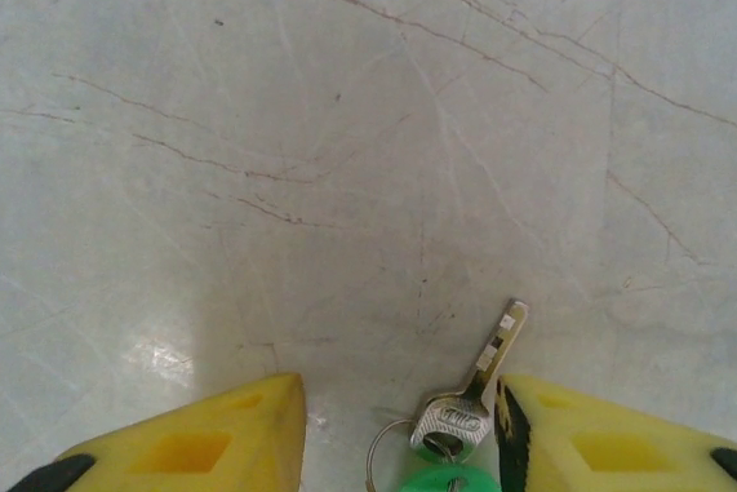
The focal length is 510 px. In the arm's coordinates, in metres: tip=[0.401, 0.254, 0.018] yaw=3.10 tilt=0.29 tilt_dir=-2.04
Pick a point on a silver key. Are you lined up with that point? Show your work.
Silver key: at (454, 420)
Where the gripper would land: (399, 395)
Offset right in the image ≈ 0.010 m
Offset up in the image ≈ -0.006 m
Image right, in the arm's axes = (cos(yaw), sin(yaw)) = (cos(3.10), sin(3.10)) = (-0.999, 0.042)
Image up, in the arm's axes = (-sin(yaw), cos(yaw)) = (-0.042, -0.999)
Move = offset right × image right + offset up × image up = 0.010 × (-0.999, 0.042) + (-0.006) × (-0.042, -0.999) = (-0.010, 0.006) m
Target = tip + move = (0.401, 0.254) + (-0.010, 0.006) = (0.391, 0.260) m
Length of the move = √((-0.010)² + 0.006²) = 0.012 m
Lined up (within 0.02 m)? 0.012 < 0.02, so yes
